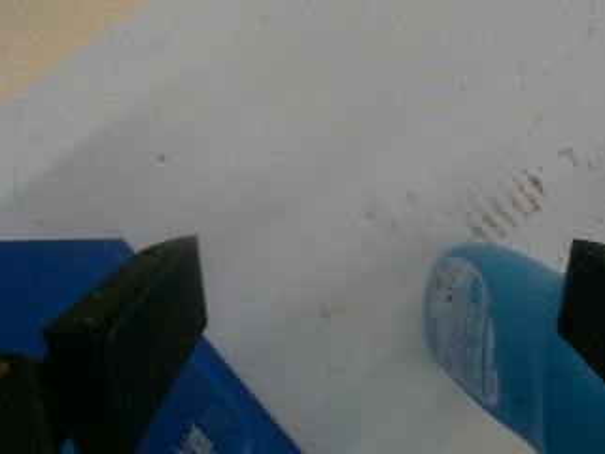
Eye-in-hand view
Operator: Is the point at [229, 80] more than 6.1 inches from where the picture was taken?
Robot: Yep
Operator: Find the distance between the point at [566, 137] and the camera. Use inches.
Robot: 11.2 inches
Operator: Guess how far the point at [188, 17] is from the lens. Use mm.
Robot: 291 millimetres
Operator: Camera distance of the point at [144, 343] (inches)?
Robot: 2.9 inches
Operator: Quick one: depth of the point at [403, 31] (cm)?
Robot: 28.7 centimetres
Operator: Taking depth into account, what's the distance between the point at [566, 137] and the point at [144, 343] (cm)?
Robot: 31.8 centimetres
